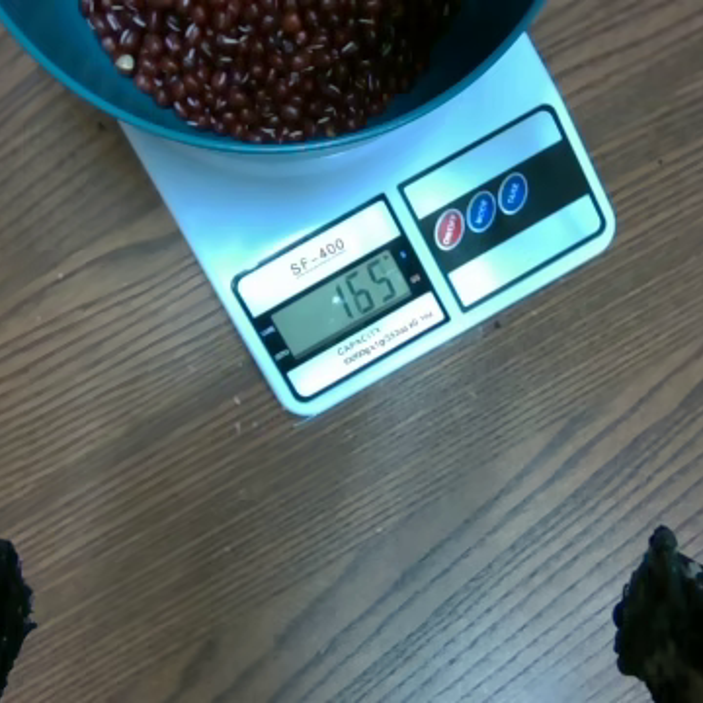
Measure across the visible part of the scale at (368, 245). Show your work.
Real size ≈ 15.1 cm
Opposite edges: (208, 277), (553, 86)
Size in pixels = sqrt((553 - 208)^2 + (277 - 86)^2) = 394 px
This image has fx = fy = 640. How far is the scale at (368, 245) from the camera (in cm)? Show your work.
Distance from the camera = focal length * real size / size in pixels = 640 * 15.1 / 394 = 24.5 cm
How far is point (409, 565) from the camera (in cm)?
26.4
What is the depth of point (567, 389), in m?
0.266
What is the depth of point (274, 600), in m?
0.262
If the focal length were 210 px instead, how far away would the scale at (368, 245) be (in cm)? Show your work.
Distance from the camera = focal length * real size / size in pixels = 210 * 15.1 / 394 = 8.0 cm
